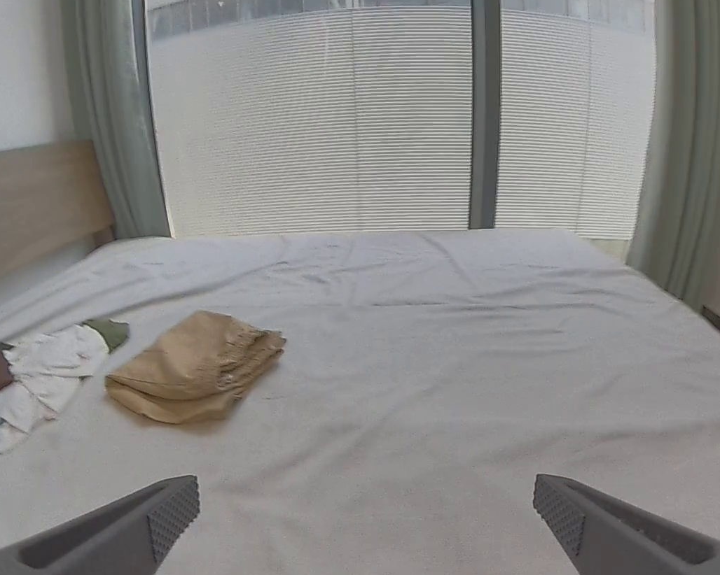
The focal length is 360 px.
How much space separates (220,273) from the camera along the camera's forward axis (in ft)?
3.33

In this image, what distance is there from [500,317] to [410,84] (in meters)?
1.07

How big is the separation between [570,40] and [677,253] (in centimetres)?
97.8

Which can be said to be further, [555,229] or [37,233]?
[555,229]

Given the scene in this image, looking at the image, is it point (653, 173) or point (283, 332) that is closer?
point (283, 332)

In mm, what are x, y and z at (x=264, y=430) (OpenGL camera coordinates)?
(-127, -188, -450)

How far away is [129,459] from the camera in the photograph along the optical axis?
39.6 centimetres

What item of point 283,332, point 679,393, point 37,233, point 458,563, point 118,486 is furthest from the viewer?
point 37,233

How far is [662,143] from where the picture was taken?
108.8 centimetres

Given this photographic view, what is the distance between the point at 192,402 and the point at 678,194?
5.679 ft

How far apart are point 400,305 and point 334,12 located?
1.24 meters

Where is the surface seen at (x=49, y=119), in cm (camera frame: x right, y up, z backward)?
(-126.6, 69.5, -112.2)

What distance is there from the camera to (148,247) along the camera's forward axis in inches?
53.28

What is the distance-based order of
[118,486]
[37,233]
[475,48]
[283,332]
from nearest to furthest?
[118,486] < [283,332] < [37,233] < [475,48]

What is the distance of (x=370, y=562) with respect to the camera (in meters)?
0.28

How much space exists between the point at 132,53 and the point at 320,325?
4.615 feet

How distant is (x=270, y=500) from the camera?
350 millimetres

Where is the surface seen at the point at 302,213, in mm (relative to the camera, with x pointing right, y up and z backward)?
(-247, 319, -1530)

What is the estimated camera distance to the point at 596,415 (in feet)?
1.39

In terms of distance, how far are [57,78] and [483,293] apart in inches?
71.96

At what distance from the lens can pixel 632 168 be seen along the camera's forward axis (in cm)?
125.2

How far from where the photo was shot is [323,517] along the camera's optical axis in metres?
0.33
